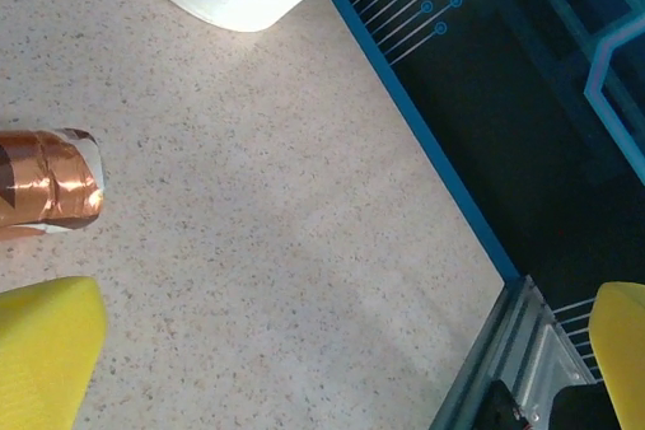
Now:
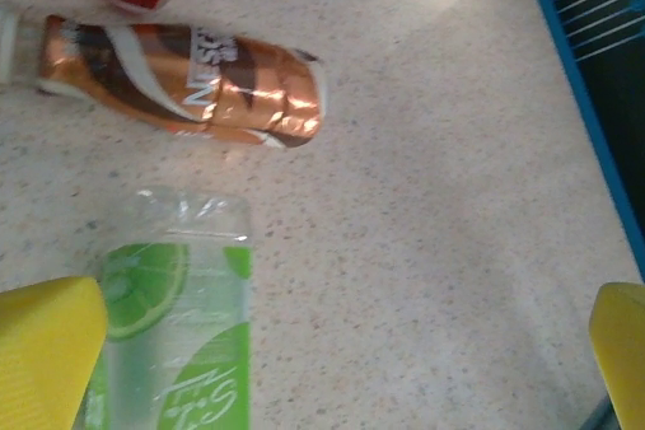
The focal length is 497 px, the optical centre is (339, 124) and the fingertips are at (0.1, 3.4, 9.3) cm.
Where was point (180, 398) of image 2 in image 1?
out of view
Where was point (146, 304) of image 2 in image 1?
out of view
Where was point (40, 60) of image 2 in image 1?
out of view
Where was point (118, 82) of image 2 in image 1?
out of view
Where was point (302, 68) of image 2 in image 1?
[69, 148]
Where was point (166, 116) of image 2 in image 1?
out of view
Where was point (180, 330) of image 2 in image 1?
out of view
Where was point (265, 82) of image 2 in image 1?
[24, 174]
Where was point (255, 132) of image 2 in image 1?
[29, 225]
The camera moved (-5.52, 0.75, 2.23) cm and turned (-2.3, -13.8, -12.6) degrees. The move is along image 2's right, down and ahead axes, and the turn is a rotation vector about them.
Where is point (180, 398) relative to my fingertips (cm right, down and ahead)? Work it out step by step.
Match in image 1: out of view, so can't triangulate
Estimated depth ≈ 17.8 cm
Right of the camera ≈ -5.8 cm
Down from the camera ≈ 10.0 cm
Offset = (right, down, depth) - fingertips = (-5.8, 10.0, 17.8) - (0.1, 3.4, 9.3) = (-5.9, 6.6, 8.5) cm
Between the fingers? no
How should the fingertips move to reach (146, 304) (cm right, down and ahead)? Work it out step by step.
Match in image 1: out of view, so can't triangulate
Estimated depth ≈ 18.4 cm
Right of the camera = (x - centre x) · depth / focal length = (146 - 339) · 18.4 / 497 = -7.1 cm
Down from the camera = (y - centre y) · depth / focal length = (304 - 124) · 18.4 / 497 = 6.7 cm
Offset = (right, down, depth) - fingertips = (-7.1, 6.7, 18.4) - (0.1, 3.4, 9.3) = (-7.2, 3.3, 9.1) cm
Between the fingers? no
